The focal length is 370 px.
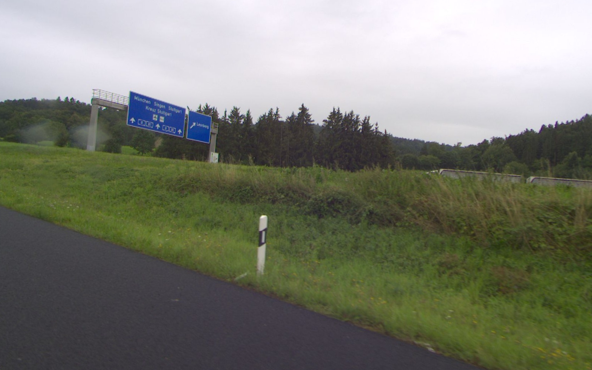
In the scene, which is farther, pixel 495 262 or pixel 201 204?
pixel 201 204

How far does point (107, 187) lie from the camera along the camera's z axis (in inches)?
593

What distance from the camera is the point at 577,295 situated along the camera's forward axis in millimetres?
6105

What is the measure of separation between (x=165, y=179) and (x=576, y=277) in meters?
13.3

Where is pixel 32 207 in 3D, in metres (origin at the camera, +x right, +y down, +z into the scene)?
(-6.99, 0.57, 10.21)

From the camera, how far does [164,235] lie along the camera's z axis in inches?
332

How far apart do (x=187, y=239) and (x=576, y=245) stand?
813 cm

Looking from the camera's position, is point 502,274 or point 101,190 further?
point 101,190

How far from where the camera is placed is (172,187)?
1416cm

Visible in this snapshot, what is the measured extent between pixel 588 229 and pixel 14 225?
11.6m

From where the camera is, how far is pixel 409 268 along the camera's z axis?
7.38 meters

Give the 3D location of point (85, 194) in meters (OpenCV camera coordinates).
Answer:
(-7.96, 0.36, 14.47)

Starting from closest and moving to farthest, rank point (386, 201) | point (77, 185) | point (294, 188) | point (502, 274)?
point (502, 274)
point (386, 201)
point (294, 188)
point (77, 185)

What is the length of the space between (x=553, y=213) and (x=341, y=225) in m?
4.76

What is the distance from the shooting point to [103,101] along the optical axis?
43.5 metres

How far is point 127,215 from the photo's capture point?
11.4 meters

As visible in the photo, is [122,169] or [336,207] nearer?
[336,207]

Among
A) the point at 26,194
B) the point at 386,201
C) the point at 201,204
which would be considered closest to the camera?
the point at 386,201

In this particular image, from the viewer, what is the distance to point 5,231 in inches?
280

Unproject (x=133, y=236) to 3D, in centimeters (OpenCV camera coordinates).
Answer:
(-327, 100, 766)

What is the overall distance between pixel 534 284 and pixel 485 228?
181cm

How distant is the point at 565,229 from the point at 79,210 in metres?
12.2

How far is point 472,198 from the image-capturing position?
903 cm
